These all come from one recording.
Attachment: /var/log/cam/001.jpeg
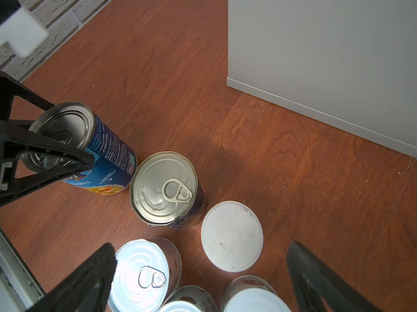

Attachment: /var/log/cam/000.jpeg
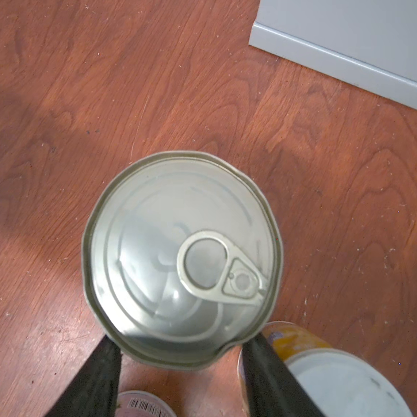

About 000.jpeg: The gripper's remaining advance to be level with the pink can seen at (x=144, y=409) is 2.2 centimeters.
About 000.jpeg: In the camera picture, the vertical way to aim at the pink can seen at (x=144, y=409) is down.
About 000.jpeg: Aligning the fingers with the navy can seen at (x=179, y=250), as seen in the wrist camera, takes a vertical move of 3.4 centimeters up.
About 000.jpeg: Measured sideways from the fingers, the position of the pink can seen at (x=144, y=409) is 2.2 centimeters to the left.
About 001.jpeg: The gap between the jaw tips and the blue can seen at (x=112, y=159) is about 18.0 centimeters.
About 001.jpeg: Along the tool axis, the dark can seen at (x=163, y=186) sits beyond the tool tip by 8.9 centimeters.
